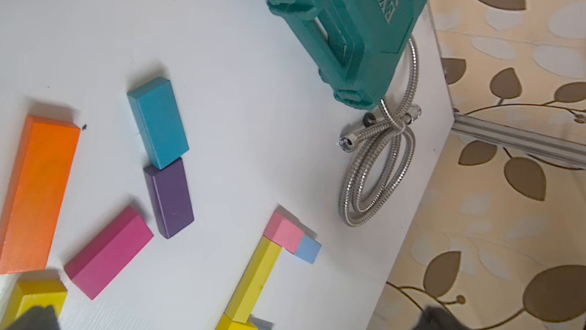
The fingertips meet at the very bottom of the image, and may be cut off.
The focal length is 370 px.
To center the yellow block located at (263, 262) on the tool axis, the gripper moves 27mm to the right and 233mm down.
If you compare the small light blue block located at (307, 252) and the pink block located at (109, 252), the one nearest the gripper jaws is the pink block.
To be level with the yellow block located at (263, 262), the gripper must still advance 238mm.
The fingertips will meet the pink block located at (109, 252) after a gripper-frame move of 94mm to the left, 115mm down and 135mm forward.
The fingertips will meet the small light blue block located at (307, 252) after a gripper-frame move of 88mm to the right, 270mm down and 287mm forward.
